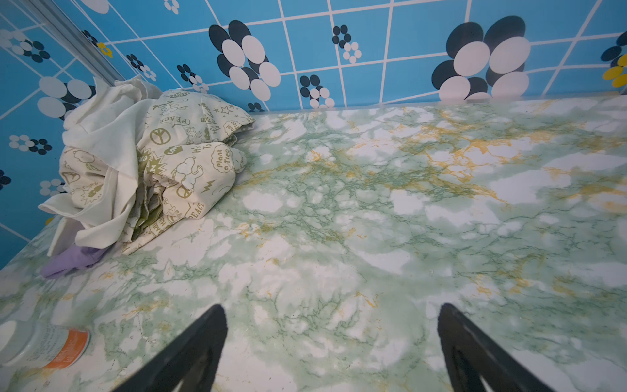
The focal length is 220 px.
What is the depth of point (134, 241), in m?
0.395
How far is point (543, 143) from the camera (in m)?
0.321
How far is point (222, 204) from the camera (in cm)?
40.9
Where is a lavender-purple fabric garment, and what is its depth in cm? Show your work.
Position in the image: (79, 257)
Endpoints: (71, 246), (78, 268)
Apparent size = √((78 - 71)² + (268 - 246)²) = 23 px
True size ≈ 4.0 cm
Depth = focal length × true size / apparent size = 220 × 4.0 / 23 = 38.3 cm
